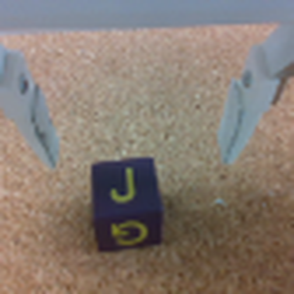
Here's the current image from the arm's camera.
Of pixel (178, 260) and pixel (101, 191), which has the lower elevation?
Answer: pixel (178, 260)
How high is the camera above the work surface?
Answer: 18.6 centimeters
